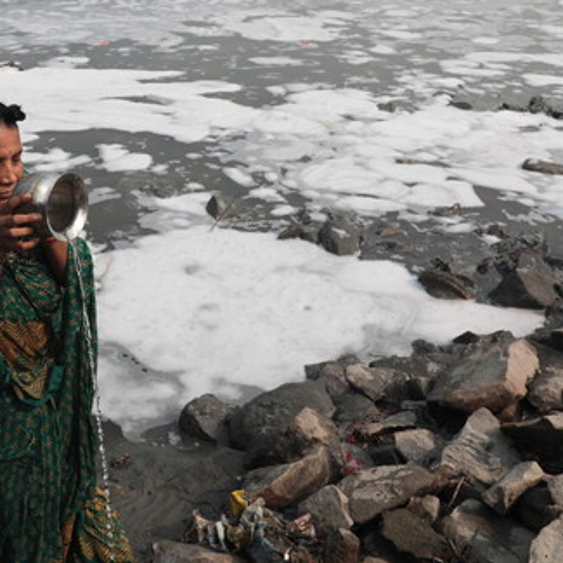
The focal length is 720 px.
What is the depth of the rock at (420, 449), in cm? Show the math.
Edges: (394, 445), (441, 445)
Actual size ~ 20.7 cm
Size in pixels = 441 - 394 = 47 px
Distance = focal length * actual size / size in pixels = 720 * 20.7 / 47 = 317.1 cm
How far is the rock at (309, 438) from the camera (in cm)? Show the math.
Edges: (277, 445), (341, 445)
Actual size ~ 29.0 cm
Size in pixels = 341 - 277 = 64 px
Distance = focal length * actual size / size in pixels = 720 * 29.0 / 64 = 326.2 cm
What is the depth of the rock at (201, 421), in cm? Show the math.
Edges: (179, 413), (227, 424)
Actual size ~ 24.9 cm
Size in pixels = sqrt((227 - 179)**2 + (424 - 413)**2) = 49 px
Distance = focal length * actual size / size in pixels = 720 * 24.9 / 49 = 365.9 cm
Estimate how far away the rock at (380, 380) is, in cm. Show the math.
Edges: (344, 374), (406, 384)
Actual size ~ 33.4 cm
Size in pixels = sqrt((406 - 344)**2 + (384 - 374)**2) = 63 px
Distance = focal length * actual size / size in pixels = 720 * 33.4 / 63 = 381.7 cm
